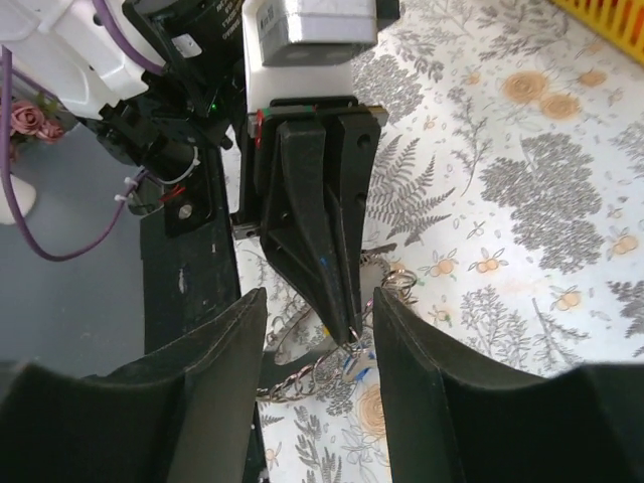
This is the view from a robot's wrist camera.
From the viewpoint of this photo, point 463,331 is 12 in away.
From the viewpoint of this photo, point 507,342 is 12 in away.
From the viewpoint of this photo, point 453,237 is 14 in away.
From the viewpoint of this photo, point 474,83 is 16 in away.
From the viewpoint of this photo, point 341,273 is 9 in away.
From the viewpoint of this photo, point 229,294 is 16 in away.
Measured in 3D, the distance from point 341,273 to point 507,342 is 6 in.
